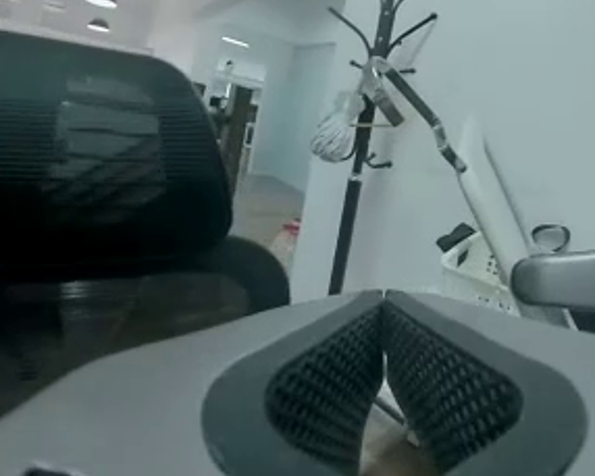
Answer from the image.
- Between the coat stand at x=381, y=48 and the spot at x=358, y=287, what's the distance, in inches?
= 37.1
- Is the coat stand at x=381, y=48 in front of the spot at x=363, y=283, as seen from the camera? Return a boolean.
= true
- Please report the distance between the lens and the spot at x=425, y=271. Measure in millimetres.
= 1053
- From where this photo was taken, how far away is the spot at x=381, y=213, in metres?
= 1.181
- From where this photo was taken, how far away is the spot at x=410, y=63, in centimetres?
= 96.0
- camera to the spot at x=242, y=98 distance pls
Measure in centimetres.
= 239.9
